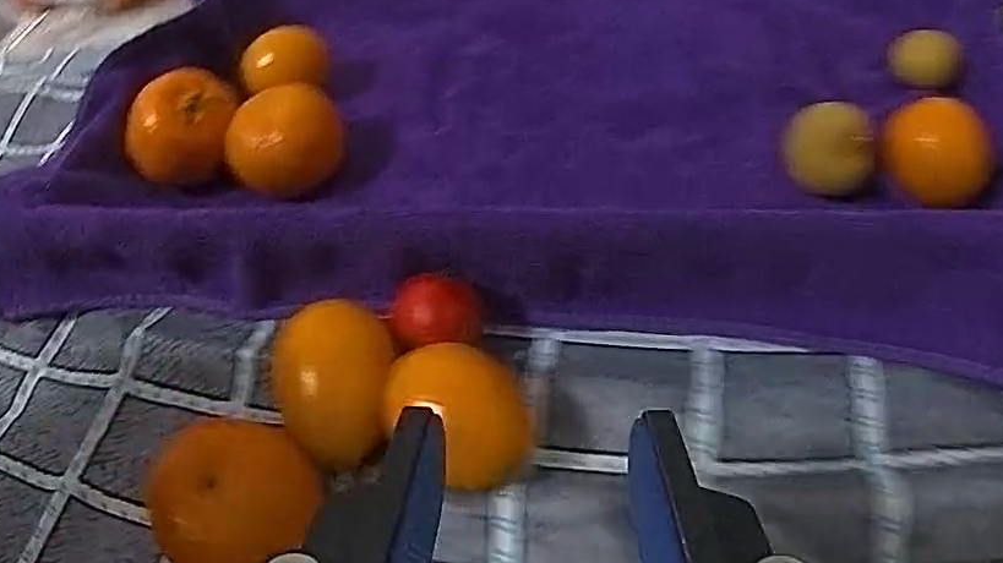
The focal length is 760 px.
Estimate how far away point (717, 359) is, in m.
0.191
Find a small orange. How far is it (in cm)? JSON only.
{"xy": [230, 492], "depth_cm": 14.7}
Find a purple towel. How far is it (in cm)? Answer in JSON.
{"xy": [565, 89], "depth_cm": 27.6}
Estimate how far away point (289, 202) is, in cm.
25.1
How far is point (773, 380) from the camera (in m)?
0.183
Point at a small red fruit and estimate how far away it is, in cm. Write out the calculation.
Location: (435, 311)
Edge pixels: (387, 315), (477, 304)
Span in pixels = √((477 - 387)² + (315 - 304)²) = 91 px
Physical span ≈ 2.3 cm
Distance = focal length · physical span / span in pixels = 760 · 2.3 / 91 = 19.2 cm
